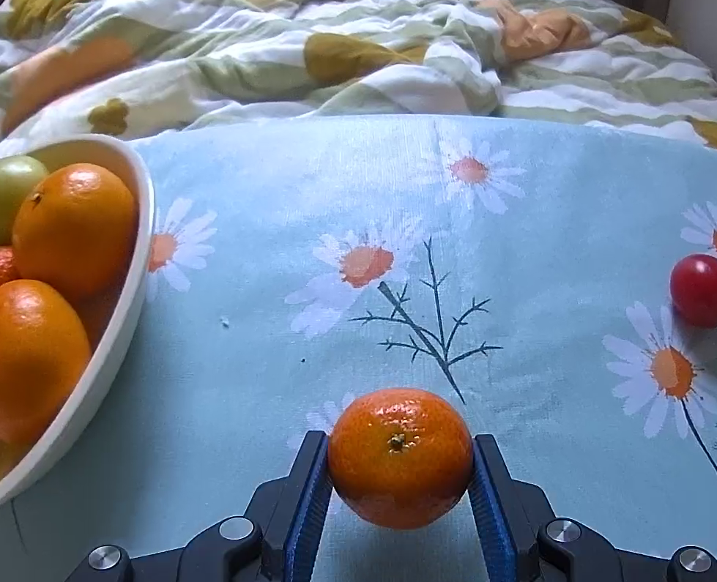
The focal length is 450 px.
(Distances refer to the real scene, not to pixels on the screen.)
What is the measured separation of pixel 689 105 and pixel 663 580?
0.74 meters

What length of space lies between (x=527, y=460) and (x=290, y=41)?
629mm

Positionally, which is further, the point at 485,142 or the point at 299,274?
the point at 485,142

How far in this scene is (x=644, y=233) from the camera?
18.6 cm

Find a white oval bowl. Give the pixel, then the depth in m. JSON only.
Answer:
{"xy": [141, 249], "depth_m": 0.148}

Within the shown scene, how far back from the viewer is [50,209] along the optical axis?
0.14m

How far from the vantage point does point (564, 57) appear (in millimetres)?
644

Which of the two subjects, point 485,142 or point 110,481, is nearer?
point 110,481

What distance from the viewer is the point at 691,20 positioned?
78.1cm

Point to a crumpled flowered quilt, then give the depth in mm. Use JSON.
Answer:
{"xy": [332, 36], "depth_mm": 574}

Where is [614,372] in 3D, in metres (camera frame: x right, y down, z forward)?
(0.096, 0.030, 0.148)

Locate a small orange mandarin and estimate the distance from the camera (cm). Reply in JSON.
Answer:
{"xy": [401, 468], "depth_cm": 9.4}

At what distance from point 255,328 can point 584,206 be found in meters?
0.16

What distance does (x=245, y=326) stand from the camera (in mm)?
170

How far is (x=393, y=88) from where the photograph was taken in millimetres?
437

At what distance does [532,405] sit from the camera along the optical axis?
0.474 ft

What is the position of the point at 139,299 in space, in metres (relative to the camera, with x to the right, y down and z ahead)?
(-0.079, 0.002, 0.149)

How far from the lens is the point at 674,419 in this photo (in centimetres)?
13.5

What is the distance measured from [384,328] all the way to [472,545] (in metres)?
0.08

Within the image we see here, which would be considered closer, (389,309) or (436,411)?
(436,411)
